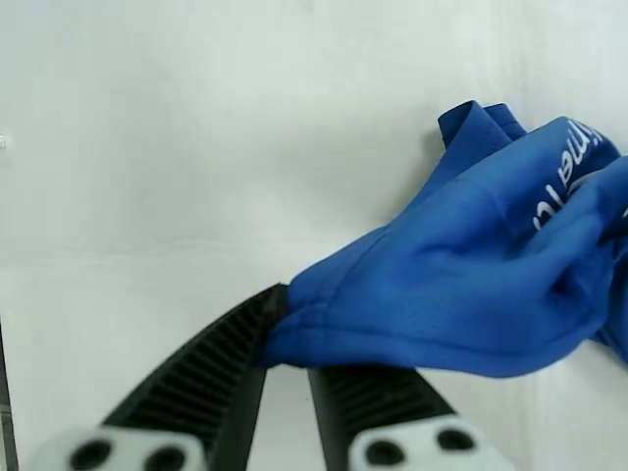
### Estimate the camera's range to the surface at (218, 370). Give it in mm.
100 mm.

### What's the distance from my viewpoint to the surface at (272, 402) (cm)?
29.9 cm.

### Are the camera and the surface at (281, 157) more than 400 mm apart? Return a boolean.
False

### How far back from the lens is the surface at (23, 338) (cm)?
37.6 cm.

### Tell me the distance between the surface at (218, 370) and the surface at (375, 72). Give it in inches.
8.5 in.

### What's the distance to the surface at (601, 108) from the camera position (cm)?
22.6 cm.

